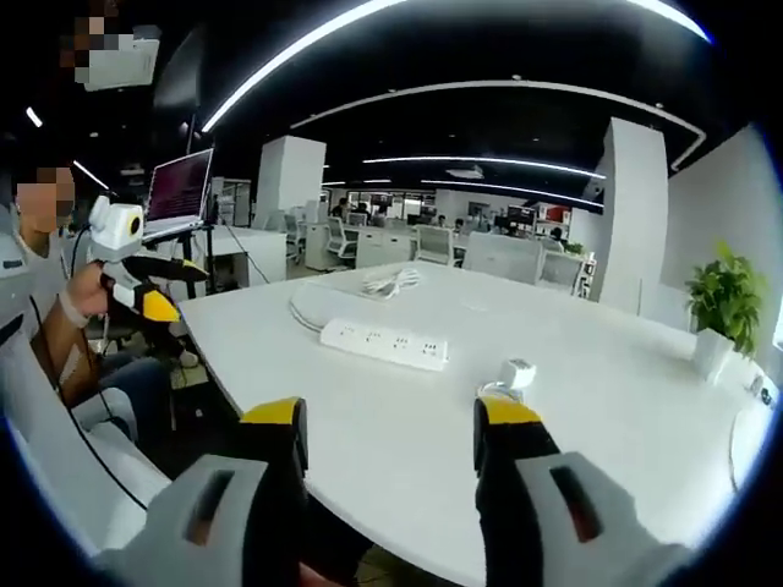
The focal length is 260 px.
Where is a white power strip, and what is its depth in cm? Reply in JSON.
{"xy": [382, 343], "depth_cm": 39.3}
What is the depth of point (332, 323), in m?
0.43
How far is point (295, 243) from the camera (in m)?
4.37
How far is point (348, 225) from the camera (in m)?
3.70
